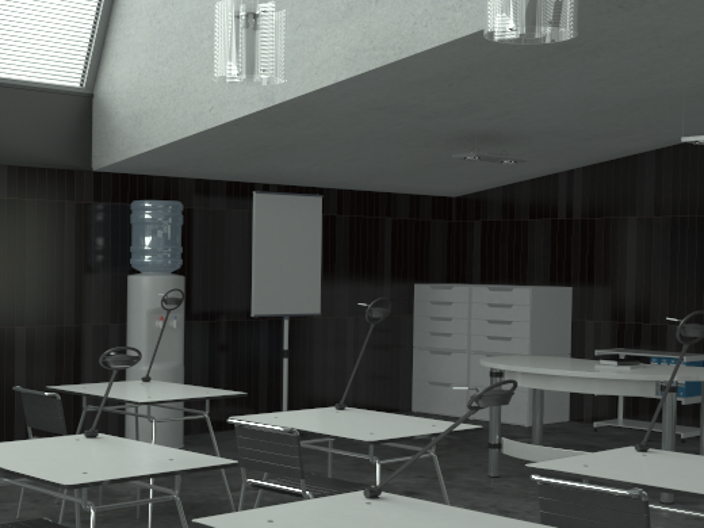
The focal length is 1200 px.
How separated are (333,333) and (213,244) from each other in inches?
60.2

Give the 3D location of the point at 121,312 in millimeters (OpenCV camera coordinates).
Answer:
(-1690, 352, 8705)

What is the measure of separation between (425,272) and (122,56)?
154 inches

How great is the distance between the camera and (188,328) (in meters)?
9.16

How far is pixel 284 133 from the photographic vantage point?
26.1ft

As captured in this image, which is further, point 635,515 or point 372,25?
point 372,25

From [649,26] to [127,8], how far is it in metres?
3.67

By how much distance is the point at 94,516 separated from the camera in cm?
386

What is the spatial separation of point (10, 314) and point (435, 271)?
174 inches

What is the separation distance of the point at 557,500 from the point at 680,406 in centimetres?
631

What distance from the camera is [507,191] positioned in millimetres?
10978

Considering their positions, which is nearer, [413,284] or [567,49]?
[567,49]

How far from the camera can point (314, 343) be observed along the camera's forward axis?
1012 centimetres

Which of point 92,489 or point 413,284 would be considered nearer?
point 92,489

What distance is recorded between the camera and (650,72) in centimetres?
735

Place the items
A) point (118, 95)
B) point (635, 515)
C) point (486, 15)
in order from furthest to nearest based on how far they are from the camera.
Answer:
point (118, 95) > point (486, 15) > point (635, 515)

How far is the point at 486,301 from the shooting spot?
10369 millimetres

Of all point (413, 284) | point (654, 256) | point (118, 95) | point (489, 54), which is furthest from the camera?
point (413, 284)

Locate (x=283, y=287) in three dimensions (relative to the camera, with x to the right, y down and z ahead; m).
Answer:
(-0.53, 0.19, 9.32)

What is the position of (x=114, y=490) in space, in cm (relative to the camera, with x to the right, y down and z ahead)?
(-139, 132, 692)

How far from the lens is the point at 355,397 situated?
1049 cm

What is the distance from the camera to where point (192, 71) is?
7.74 metres

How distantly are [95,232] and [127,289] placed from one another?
47cm
